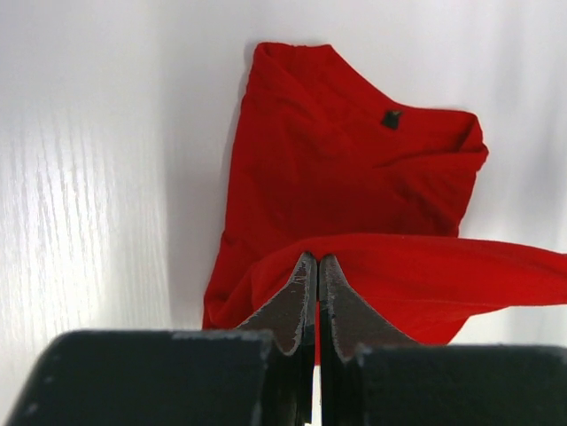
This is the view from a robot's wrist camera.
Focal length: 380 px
### Identify the one closer to the camera: the shirt seen at (347, 160) or the surface at (164, 84).
The surface at (164, 84).

### In this picture, how far from the camera is the surface at (284, 31)?
10.8 inches.

### Give me the depth of the surface at (100, 188).
10.0 inches.

### the depth at the surface at (333, 165)?
11.6 inches.

### Which is further off, the surface at (353, 116) or the surface at (67, 47)?
The surface at (353, 116).

### I want to know how far the surface at (406, 197) is from the camera.
12.7 inches.

### Distance of the shirt seen at (347, 160) relative to the surface at (353, 116)?
1.4 inches.

### Straight-line distance, the surface at (406, 197) to the surface at (164, 84)?
8.1 inches.

